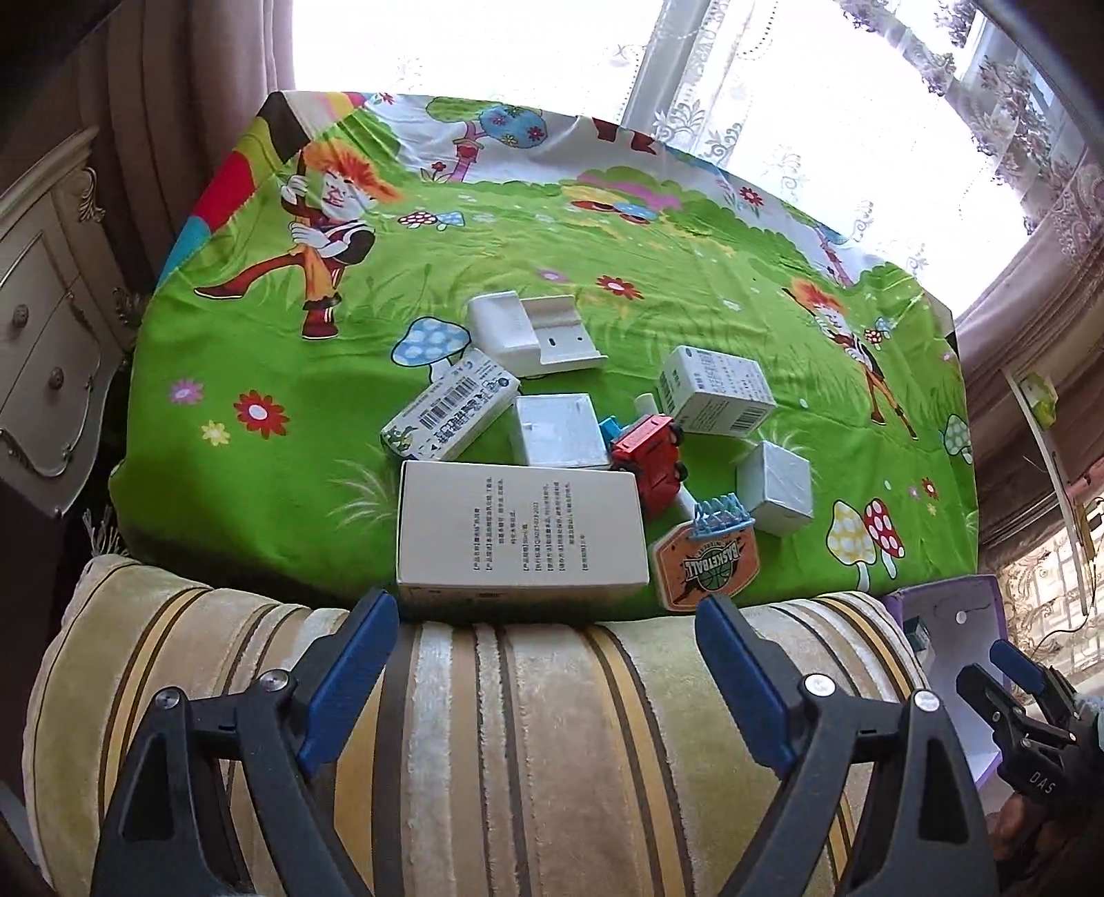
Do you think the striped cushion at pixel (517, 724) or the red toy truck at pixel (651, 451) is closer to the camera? The striped cushion
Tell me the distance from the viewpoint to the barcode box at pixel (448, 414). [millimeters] About 207 millimeters
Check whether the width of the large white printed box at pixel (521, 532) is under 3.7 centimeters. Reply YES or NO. NO
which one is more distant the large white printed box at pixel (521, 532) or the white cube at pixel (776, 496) The white cube
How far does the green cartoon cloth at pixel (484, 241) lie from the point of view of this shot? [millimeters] About 336 millimeters
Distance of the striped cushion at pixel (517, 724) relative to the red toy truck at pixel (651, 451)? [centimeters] About 13.4 centimeters
